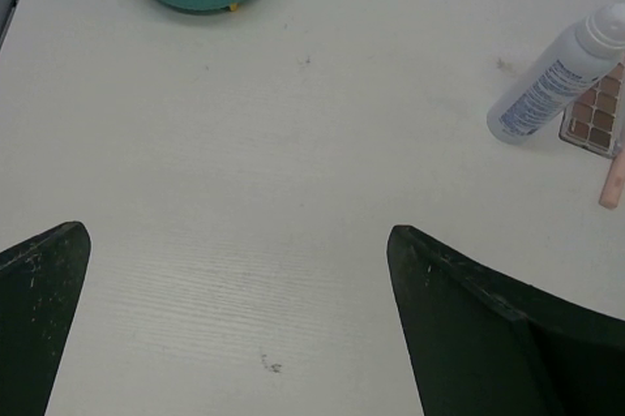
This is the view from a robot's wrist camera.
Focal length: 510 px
(1) Fingertips to the white bottle, what's the distance?
Solution: About 31.7 cm.
(2) Fingertips to the pale pink stick, what's the distance?
Solution: About 43.7 cm.
